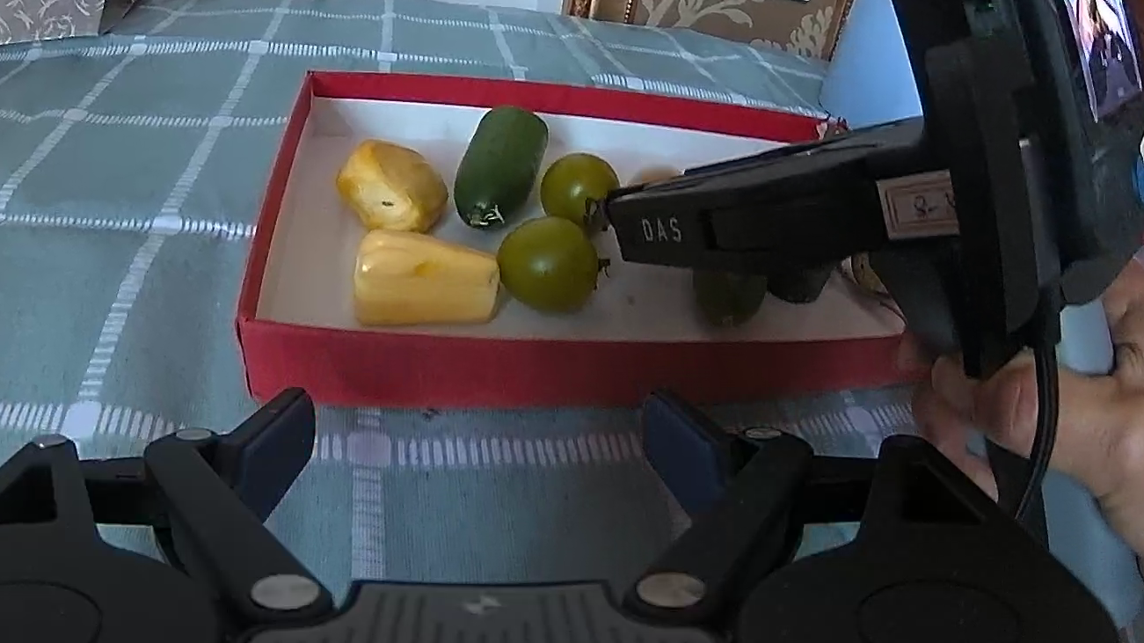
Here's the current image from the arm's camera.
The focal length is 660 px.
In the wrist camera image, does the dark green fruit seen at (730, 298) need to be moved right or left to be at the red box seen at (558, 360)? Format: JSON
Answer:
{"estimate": "left"}
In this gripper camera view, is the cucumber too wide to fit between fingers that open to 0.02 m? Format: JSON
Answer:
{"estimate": true}
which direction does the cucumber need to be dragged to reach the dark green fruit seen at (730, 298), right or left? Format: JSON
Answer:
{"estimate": "right"}
